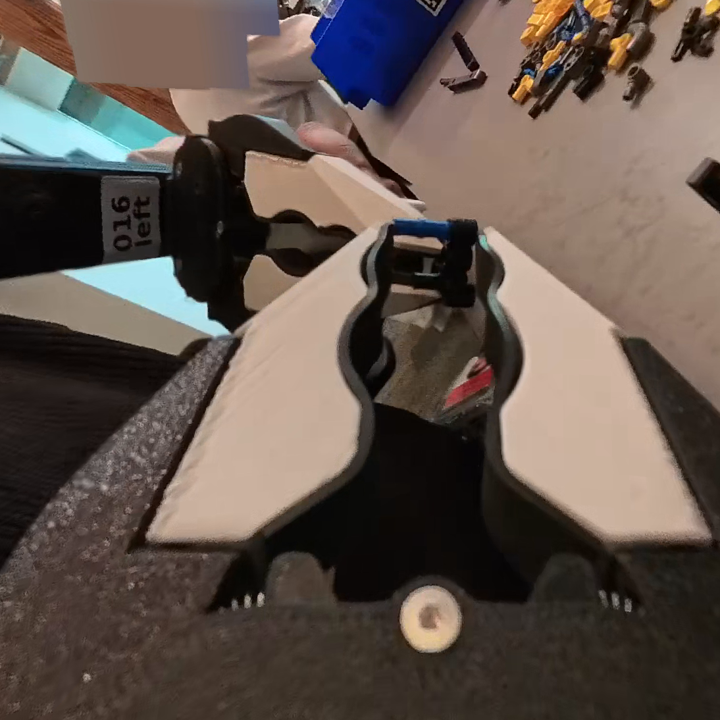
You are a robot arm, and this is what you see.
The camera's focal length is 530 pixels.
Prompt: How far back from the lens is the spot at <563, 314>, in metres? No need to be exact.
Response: 0.10

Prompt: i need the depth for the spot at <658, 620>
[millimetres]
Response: 56

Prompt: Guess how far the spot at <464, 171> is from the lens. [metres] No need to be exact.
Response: 0.34

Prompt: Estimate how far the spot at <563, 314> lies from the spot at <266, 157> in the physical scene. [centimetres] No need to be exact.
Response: 14

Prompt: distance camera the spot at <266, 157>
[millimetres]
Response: 199

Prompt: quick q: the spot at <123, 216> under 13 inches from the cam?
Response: yes

